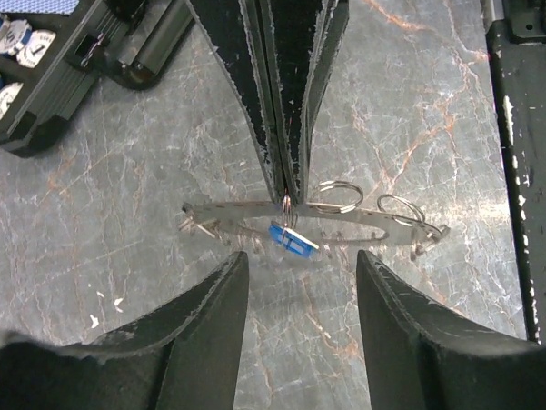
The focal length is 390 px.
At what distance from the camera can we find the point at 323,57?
0.142 meters

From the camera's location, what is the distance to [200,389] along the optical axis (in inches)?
3.25

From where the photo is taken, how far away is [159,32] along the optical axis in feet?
1.213

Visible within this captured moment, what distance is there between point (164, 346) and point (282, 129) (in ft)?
0.243

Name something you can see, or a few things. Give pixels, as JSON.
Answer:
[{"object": "keyring", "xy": [349, 208]}, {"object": "blue-headed key", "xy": [292, 238]}]

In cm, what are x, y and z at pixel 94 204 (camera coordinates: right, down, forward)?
(-15.9, -0.1, 36.6)

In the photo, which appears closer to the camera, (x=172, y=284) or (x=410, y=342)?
(x=410, y=342)

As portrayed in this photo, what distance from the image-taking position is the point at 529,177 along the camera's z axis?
12.23 inches

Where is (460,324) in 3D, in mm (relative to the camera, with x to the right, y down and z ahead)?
(40, 25, 79)

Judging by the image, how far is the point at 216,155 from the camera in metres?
0.359

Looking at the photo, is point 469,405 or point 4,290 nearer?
point 469,405

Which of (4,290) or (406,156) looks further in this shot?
(4,290)

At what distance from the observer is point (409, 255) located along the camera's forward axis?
1.025 ft

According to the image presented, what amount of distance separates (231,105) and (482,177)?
231 millimetres

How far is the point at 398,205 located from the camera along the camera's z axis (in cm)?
32.3

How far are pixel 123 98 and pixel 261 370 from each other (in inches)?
10.95

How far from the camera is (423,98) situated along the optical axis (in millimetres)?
342

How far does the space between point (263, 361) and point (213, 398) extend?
0.232m
